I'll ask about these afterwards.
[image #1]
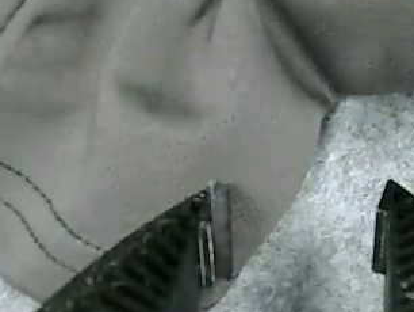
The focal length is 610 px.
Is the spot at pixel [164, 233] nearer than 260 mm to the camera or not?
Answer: Yep
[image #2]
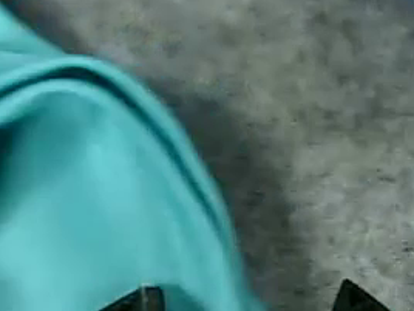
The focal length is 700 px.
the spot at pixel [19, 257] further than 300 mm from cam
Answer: Nope
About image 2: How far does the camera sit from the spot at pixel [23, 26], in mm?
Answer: Roughly 144 mm from the viewpoint.
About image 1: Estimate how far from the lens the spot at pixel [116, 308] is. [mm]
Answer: Roughly 97 mm from the viewpoint.
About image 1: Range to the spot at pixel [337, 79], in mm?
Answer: Close to 120 mm.
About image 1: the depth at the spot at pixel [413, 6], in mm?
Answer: 106 mm from the camera.
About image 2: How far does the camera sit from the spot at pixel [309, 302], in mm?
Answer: I'd estimate 163 mm.
